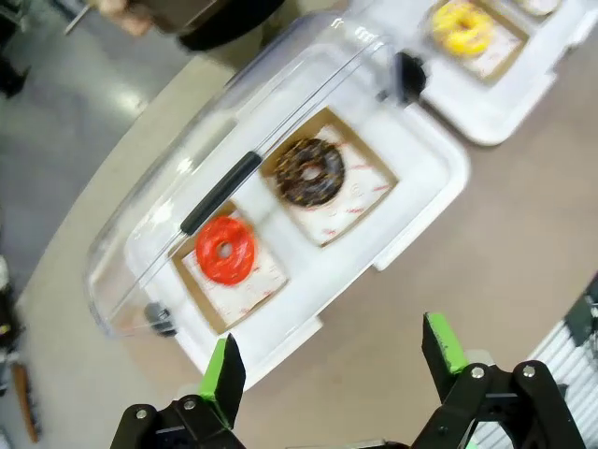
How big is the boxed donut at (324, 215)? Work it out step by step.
Actual span ≈ 14.5 cm
Edges: (290, 135), (362, 218)
Span in the image = √((362 - 290)² + (218 - 135)²) = 110 px
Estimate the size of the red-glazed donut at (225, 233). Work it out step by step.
Actual span ≈ 8.8 cm
Edges: (215, 281), (236, 218)
Span in the image = √((236 - 215)² + (281 - 218)²) = 66 px
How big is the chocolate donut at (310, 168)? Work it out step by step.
Actual span ≈ 8.9 cm
Edges: (277, 178), (344, 166)
Span in the image = √((344 - 277)² + (178 - 166)²) = 68 px
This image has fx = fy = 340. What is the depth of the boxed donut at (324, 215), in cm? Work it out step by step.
Depth = focal length · actual span / span in the image = 340 · 14.5 / 110 = 44.8 cm
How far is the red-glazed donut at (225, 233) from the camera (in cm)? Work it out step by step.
Depth = focal length · actual span / span in the image = 340 · 8.8 / 66 = 45.3 cm
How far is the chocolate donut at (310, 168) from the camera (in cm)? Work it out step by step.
Depth = focal length · actual span / span in the image = 340 · 8.9 / 68 = 44.5 cm
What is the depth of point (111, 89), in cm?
172.7
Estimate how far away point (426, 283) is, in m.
0.415
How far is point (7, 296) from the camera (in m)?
1.823
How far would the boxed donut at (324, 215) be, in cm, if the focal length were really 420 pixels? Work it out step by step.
Depth = focal length · actual span / span in the image = 420 · 14.5 / 110 = 55.4 cm
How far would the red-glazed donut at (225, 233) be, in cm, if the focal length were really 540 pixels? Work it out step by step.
Depth = focal length · actual span / span in the image = 540 · 8.8 / 66 = 72.0 cm
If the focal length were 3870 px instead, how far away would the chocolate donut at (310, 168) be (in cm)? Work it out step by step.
Depth = focal length · actual span / span in the image = 3870 · 8.9 / 68 = 506.5 cm
